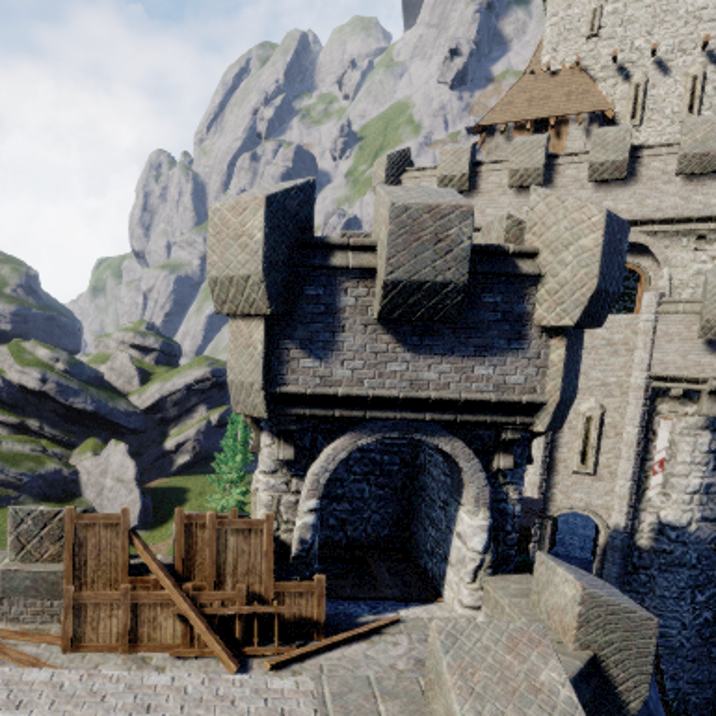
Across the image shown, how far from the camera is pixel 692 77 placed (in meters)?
37.4

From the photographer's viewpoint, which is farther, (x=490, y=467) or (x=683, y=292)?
(x=683, y=292)

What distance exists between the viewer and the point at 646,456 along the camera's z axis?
2307 centimetres

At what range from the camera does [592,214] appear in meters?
10.4

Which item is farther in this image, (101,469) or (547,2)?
(101,469)

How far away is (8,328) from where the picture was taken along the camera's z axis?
2936 inches

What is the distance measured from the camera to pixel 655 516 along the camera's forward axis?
22.9 m

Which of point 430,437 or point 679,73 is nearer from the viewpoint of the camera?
point 430,437

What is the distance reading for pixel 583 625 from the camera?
8.64 metres

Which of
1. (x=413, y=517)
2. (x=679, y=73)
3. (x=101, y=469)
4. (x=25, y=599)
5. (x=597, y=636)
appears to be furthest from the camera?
(x=101, y=469)

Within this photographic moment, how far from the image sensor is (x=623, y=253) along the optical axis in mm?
11215

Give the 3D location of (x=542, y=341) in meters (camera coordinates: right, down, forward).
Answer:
(3.03, -0.19, 10.88)

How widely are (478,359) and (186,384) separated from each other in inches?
2310

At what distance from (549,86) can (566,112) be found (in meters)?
2.59

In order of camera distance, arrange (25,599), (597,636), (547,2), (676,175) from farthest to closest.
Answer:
(547,2)
(676,175)
(25,599)
(597,636)

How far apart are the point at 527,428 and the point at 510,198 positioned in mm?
19286

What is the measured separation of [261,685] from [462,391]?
5922mm

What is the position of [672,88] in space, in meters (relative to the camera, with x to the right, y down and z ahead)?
(16.54, -14.19, 37.81)

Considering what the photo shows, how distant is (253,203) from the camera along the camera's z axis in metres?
9.58

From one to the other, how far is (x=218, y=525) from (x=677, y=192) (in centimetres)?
2360

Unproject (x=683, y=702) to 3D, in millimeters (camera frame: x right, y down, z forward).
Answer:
(12206, 13195, 23283)

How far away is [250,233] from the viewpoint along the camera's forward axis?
9.62 m

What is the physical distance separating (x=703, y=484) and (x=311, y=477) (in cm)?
1786
